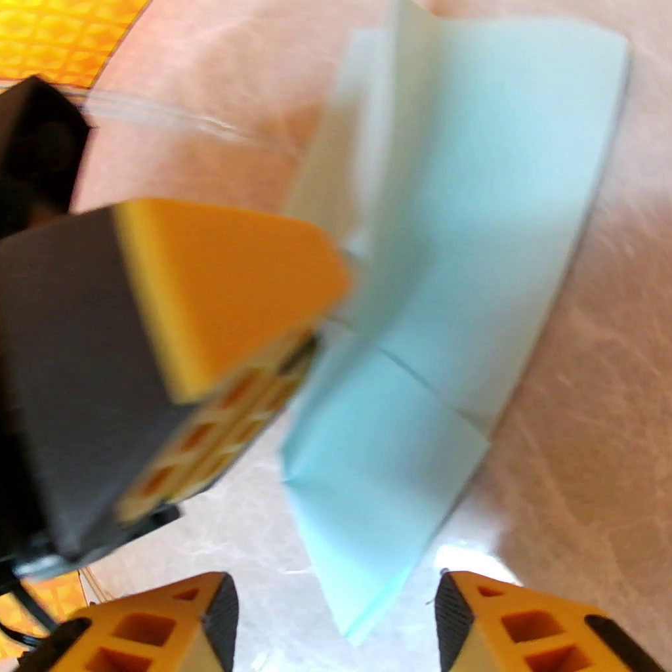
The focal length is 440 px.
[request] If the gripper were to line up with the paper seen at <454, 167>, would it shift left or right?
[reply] right
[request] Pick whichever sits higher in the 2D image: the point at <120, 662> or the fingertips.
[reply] The fingertips
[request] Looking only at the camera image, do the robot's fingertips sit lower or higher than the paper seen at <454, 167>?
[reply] Lower
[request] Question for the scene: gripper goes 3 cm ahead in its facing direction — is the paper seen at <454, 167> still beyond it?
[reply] Yes
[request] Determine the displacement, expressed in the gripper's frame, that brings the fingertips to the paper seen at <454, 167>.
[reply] Right 3.1 cm, up 8.2 cm, forward 5.5 cm
